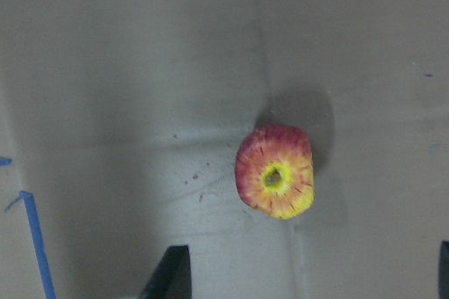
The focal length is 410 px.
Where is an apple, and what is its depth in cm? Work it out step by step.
Location: (273, 161)
Edges: (274, 125), (274, 216)
Size in pixels = 216 - 125 = 91 px
Real size ≈ 6.6 cm
Depth = focal length · real size / size in pixels = 410 · 6.6 / 91 = 29.7 cm
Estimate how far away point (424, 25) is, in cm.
33.4
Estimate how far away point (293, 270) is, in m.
0.371
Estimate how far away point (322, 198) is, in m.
0.360
